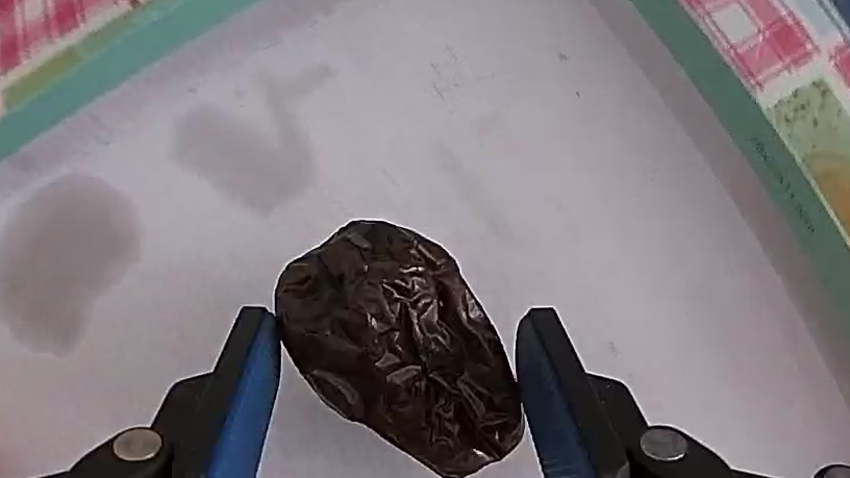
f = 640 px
Edge to edge, the dark wrinkled fruit @ x=385, y=330 spans 1.3 inches.
The range from the camera to the dark wrinkled fruit @ x=385, y=330 is 4.1 inches.
